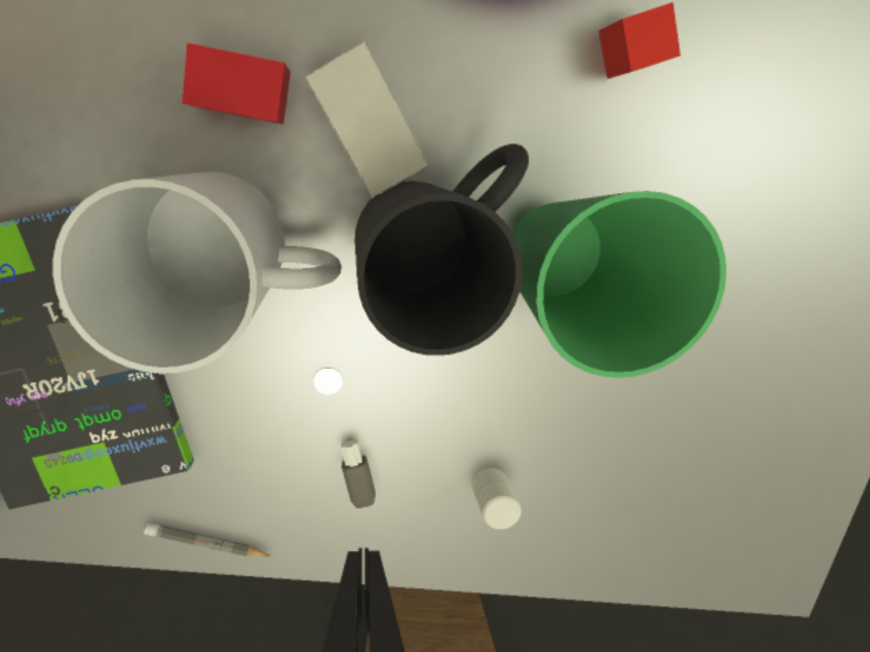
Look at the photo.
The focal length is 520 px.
What is the distance that the fingertips are from the plug at (356, 475), in centimeters? Roughly is fine. Write numbers in words.

twenty-one centimetres

What is the distance that the fingertips are from the cup at (622, 279), in centimeters? Roughly is fine. Write numbers in words.

twenty-four centimetres

What is the distance that the fingertips are from the box at (366, 119), in centimeters? Roughly is fine. Write numbers in words.

twenty-one centimetres

What is the distance that the fingertips are from the cylinder at (496, 499), in centimeters? Roughly is fine. Write numbers in words.

twenty-one centimetres

What is the distance that the fingertips are from the mug at (176, 268), in centimeters? Roughly is fine. Write numbers in words.

twenty-three centimetres

What is the distance that the fingertips are from the block at (235, 83), in centimeters? Roughly is fine. Write numbers in words.

twenty-four centimetres

Q: in the gripper's own frame, how should the end effector translate to align with pixel (62, 216), in centimeters? Roughly is fine. Write numbers in words.

left eighteen centimetres, up nine centimetres

